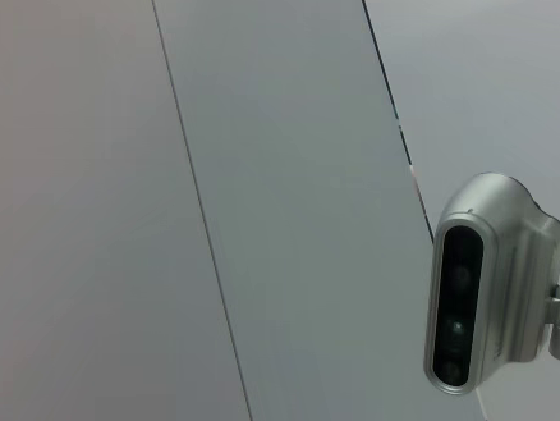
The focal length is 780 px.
Question: Does the surface at [49, 241] sit beyond the 30 centimeters mark from the camera? Yes or no?
Answer: Yes.

Question: Of the two, the surface at [209, 405] and the surface at [308, 360], which is closest to the camera?
Answer: surface at [209, 405]

Question: How far back from the lens is the surface at [198, 187] (cm)? Just the number.
Answer: 65.4

Question: Would you say the surface at [280, 155] sits under 40 centimeters away from the camera? Yes or no?
Answer: No.

Question: Depth of the surface at [178, 47] from the viewer (cm)? Just the number.
Answer: 69.6

Question: The surface at [41, 335] is how far from the camera (cm)? Just the number.
Answer: 48.7

Question: Quick check: how far is the surface at [178, 47] from the surface at [308, 360] (cm)? Just the number.
Answer: 30.2

